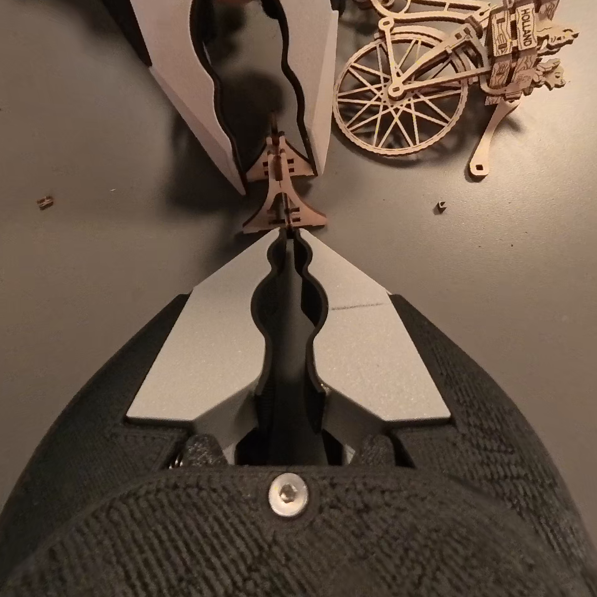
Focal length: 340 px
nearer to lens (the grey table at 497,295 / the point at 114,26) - The grey table at 497,295
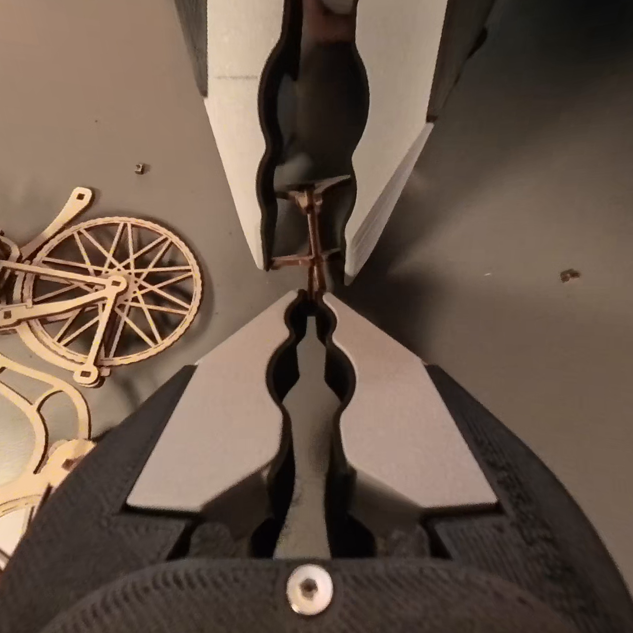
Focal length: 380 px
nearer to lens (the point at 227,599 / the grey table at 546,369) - The point at 227,599
